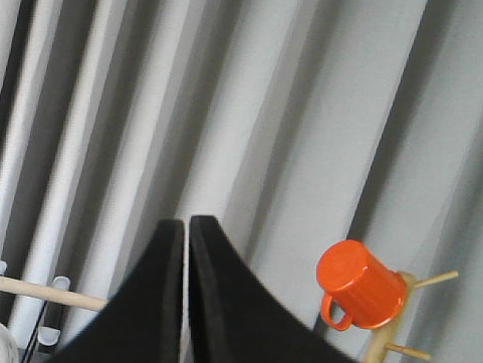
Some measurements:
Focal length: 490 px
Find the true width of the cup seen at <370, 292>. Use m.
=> About 0.087 m
